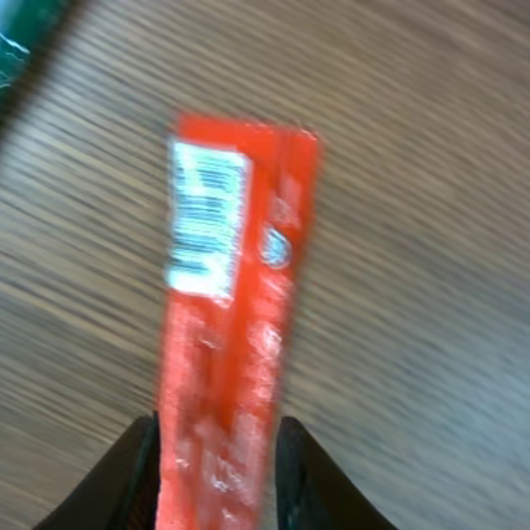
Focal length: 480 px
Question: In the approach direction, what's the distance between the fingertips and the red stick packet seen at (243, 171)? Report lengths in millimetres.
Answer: 37

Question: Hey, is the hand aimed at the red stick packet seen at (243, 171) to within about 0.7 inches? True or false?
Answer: false

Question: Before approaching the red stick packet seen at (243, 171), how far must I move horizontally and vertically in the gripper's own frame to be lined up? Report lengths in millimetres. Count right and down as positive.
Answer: 6, -45

